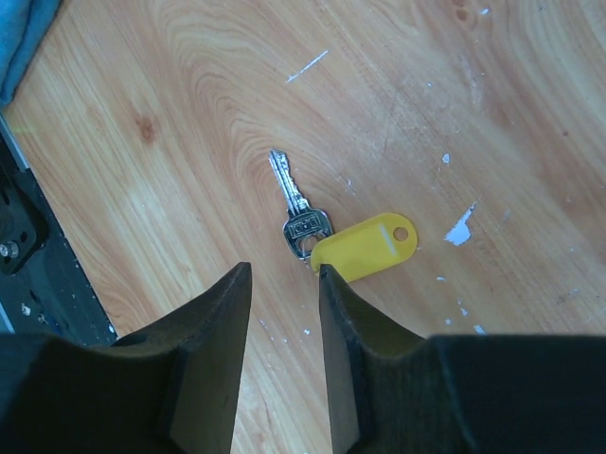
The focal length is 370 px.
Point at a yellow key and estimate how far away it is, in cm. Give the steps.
Pixel: (375, 245)
Opposite edges: (313, 269), (414, 229)
Size in pixels = √((414 - 313)² + (269 - 229)²) = 109 px
Actual size ≈ 4.8 cm
Depth = focal length · actual size / size in pixels = 370 · 4.8 / 109 = 16.3 cm
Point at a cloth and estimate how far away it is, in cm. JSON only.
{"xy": [26, 19], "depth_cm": 22.3}
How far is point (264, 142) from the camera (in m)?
0.18
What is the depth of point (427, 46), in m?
0.14
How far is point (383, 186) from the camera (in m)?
0.15
